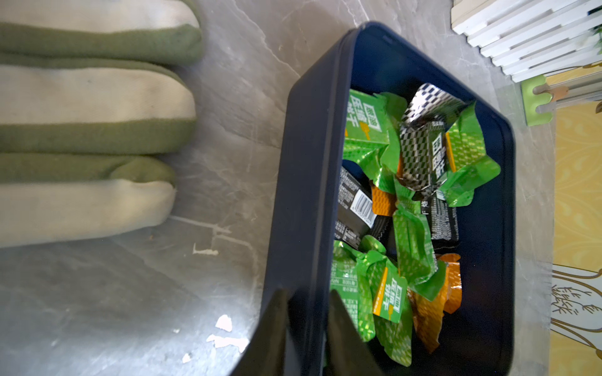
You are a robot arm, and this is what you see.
Q1. Work out the vector from the gripper's fingertips to the green cookie packet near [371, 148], giving x, y, z in inches along the camera axes x right, y up, z backward.
A1. [1.7, 2.8, -1.6]

Q2. What is the vector from the point where the gripper's fingertips close together to the cream-and-green fabric glove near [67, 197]? Camera axes: x right, y up, z backward. Unit: inches.
A2. [-3.6, 1.8, 0.6]

